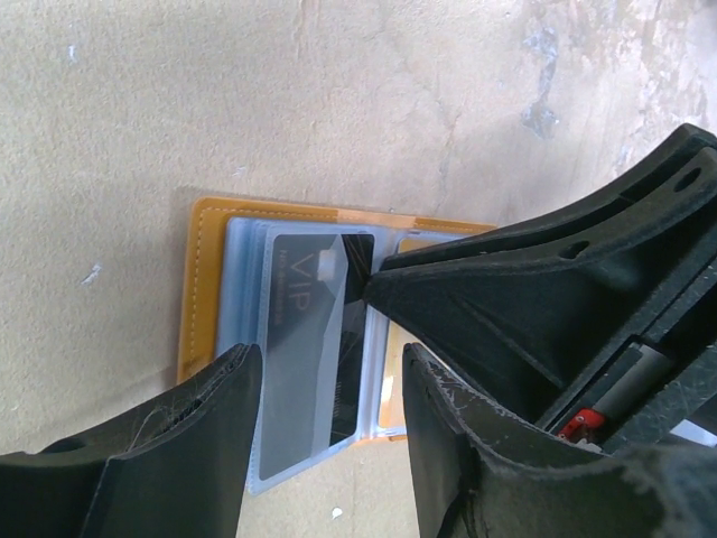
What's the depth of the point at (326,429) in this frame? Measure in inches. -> Somewhere near 7.6 in.
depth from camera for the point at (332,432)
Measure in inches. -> Somewhere near 7.7 in.
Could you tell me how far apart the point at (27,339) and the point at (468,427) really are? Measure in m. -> That's roughly 0.119 m.
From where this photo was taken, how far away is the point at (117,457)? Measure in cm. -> The point at (117,457) sits about 6.1 cm away.
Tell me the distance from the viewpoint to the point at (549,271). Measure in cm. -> The camera is 14.3 cm from the point at (549,271).
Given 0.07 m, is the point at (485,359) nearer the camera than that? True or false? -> false
